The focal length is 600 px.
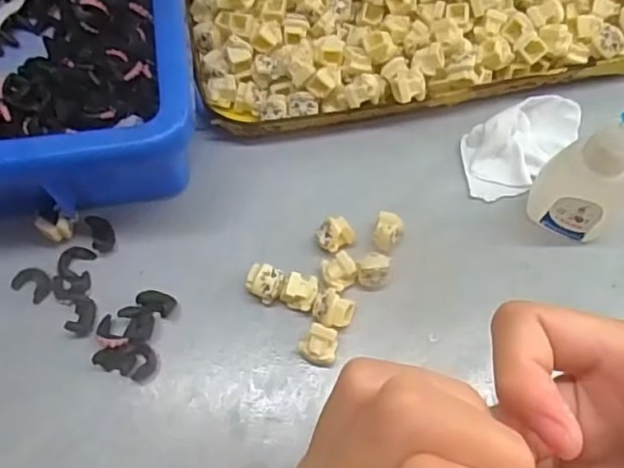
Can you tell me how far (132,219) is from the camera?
28.0cm

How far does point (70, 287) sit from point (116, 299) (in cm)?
2.1

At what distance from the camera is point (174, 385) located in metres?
0.25

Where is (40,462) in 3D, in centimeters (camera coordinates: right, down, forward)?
(-10.5, 8.9, 23.8)

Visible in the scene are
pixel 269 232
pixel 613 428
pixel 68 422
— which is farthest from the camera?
pixel 269 232

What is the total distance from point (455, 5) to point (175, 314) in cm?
19.4

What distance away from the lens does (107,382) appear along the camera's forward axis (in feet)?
0.82

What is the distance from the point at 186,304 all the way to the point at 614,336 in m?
0.17

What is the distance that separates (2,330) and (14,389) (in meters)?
0.03

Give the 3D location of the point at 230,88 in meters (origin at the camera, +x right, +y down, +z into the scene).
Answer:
(-0.039, -0.069, 0.290)

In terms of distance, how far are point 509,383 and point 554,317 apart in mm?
25

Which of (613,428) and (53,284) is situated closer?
(613,428)

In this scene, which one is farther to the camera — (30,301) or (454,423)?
(30,301)

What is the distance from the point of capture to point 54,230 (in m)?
0.27

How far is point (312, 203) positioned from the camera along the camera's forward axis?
0.28 m

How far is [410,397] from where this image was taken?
0.13 meters

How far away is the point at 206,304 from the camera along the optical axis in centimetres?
26.2

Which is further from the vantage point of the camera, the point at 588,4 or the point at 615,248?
the point at 588,4

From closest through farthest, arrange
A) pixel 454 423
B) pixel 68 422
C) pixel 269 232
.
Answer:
pixel 454 423
pixel 68 422
pixel 269 232

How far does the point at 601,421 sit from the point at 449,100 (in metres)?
0.17

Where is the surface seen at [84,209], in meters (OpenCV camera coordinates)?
(-0.101, -0.011, 0.272)

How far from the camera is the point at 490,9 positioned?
11.26 inches

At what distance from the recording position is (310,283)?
0.26 meters
